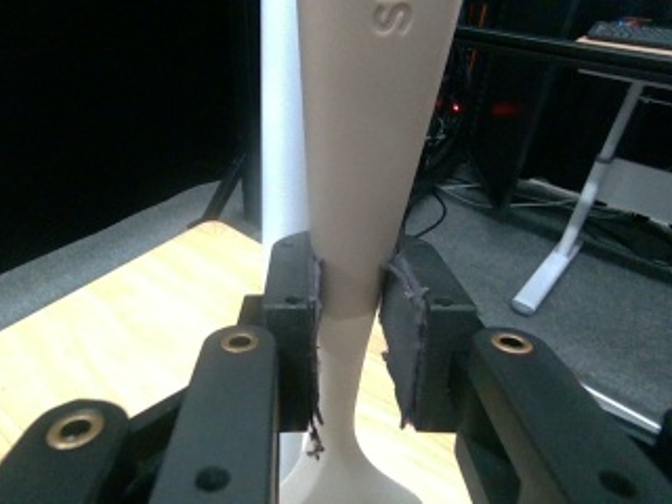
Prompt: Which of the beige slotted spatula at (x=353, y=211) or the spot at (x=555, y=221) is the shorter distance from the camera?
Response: Pretty sure it's the beige slotted spatula at (x=353, y=211).

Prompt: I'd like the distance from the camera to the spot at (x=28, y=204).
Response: Around 1.25 m.

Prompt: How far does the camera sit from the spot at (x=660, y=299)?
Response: About 1.52 m from the camera.

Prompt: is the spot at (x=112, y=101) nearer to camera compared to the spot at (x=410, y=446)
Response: no

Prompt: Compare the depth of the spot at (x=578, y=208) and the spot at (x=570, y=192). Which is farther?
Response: The spot at (x=570, y=192), it's more distant.

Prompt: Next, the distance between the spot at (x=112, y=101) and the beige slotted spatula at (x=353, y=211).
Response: My estimate is 1.48 m.

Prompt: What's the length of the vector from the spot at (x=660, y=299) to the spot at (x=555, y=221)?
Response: Roughly 0.47 m.

